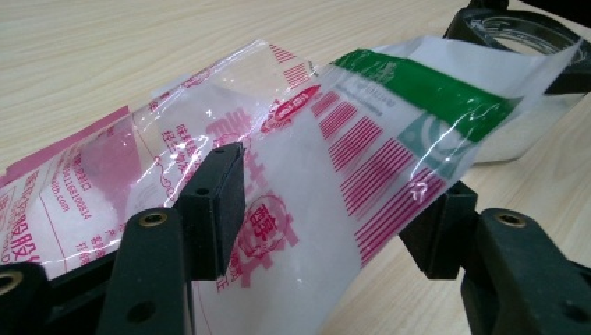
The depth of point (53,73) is 239 mm.
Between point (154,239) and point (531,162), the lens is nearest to point (154,239).
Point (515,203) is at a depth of 204 mm.
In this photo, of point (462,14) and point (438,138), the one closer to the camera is point (438,138).
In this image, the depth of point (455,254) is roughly 76 mm.
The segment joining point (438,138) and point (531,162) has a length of 212 mm.
